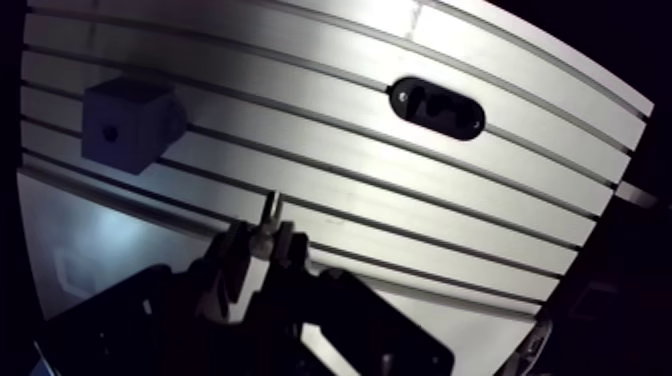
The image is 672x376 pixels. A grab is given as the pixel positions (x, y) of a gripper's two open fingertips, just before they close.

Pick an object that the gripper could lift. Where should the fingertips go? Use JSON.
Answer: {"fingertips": [[423, 146], [457, 70]]}

